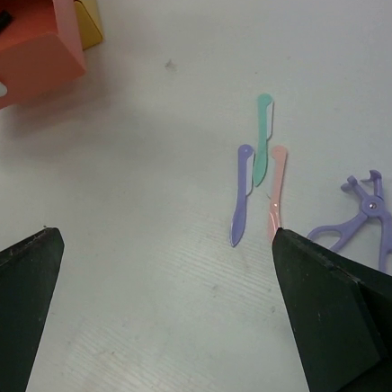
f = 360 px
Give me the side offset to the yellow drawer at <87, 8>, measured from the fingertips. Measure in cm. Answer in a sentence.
Measured left/right from the fingertips, the yellow drawer at <87, 8> sits 10.1 cm to the left.
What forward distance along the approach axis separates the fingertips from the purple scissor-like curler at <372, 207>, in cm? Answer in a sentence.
Ignoring sideways offset, the purple scissor-like curler at <372, 207> is ahead of the fingertips along the tool axis by 10.0 cm.
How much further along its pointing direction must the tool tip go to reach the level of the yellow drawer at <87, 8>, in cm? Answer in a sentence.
The forward distance from the fingertips along the gripper's axis to the yellow drawer at <87, 8> is 38.0 cm.
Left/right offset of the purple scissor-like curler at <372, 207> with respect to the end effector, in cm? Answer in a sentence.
With respect to the gripper tips, the lateral displacement of the purple scissor-like curler at <372, 207> is 17.4 cm to the right.
